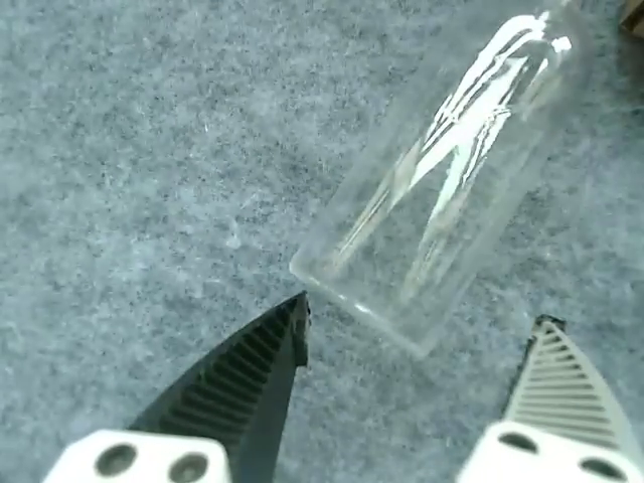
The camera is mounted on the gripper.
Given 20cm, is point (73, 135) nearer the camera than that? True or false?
true
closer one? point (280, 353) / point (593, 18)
point (280, 353)
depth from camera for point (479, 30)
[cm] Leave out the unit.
14.5
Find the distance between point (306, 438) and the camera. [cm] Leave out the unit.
13.4
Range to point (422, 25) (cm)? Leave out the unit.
14.6
